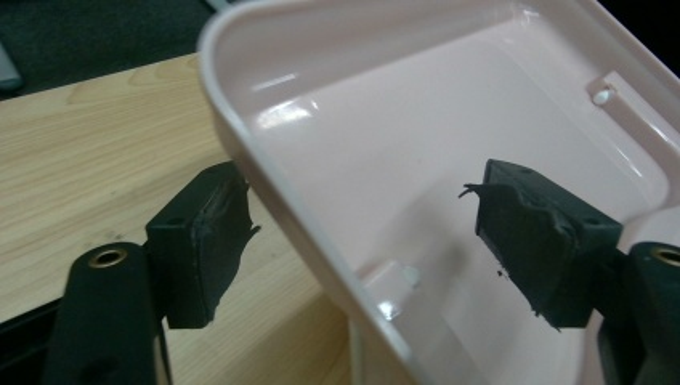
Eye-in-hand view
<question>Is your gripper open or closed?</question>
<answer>My gripper is open, with a wide gap between its two fingers.</answer>
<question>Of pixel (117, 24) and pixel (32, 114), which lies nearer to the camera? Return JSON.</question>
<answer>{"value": "pixel (32, 114)"}</answer>
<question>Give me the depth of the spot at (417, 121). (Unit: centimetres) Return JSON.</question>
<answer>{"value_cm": 16.5}</answer>
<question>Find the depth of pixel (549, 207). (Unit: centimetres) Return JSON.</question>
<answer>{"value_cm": 7.9}</answer>
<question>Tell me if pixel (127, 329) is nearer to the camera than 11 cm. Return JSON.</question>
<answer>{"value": true}</answer>
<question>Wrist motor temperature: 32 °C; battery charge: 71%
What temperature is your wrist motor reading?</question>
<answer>My wrist motor is reading 32 °C.</answer>
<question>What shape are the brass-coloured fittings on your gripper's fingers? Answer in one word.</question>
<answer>Round</answer>
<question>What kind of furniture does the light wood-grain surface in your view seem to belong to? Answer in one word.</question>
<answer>Table</answer>
